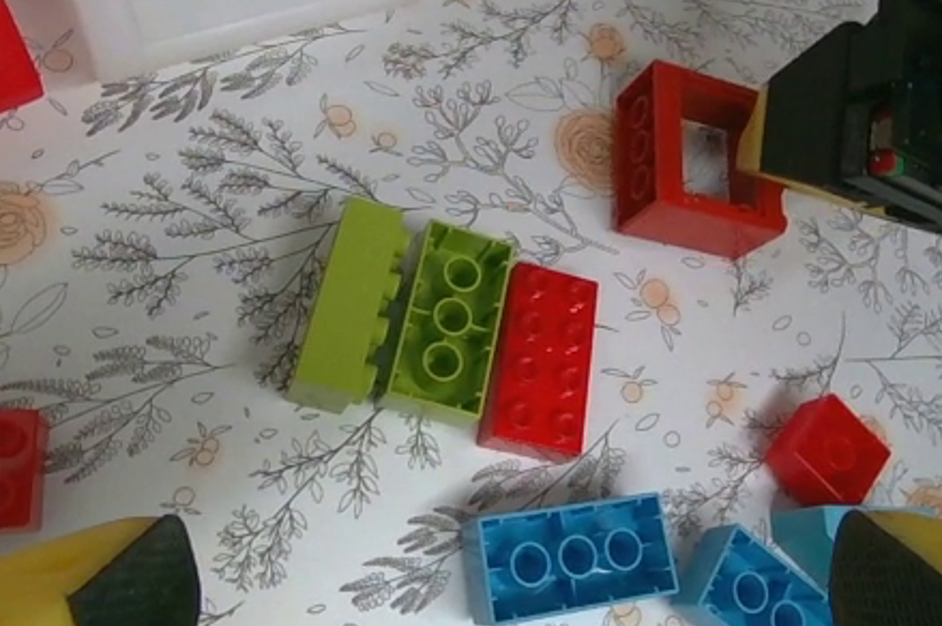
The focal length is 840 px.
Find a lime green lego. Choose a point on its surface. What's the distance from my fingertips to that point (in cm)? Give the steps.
Where the fingertips would meet: pixel (512, 553), depth ~ 9.4 cm
Lime green lego: pixel (348, 326), depth ~ 25.6 cm
Forward = object depth - fingertip depth = 25.6 - 9.4 = 16.2 cm
Right of the fingertips ~ -4.7 cm
Down from the fingertips ~ -1.0 cm
Total distance = sqrt(forward**2 + right**2 + down**2) = sqrt(16.2**2 + (-4.7)**2 + (-1.0)**2) = 16.9 cm
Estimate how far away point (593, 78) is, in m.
0.36
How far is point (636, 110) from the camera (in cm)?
34.0
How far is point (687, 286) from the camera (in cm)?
33.8
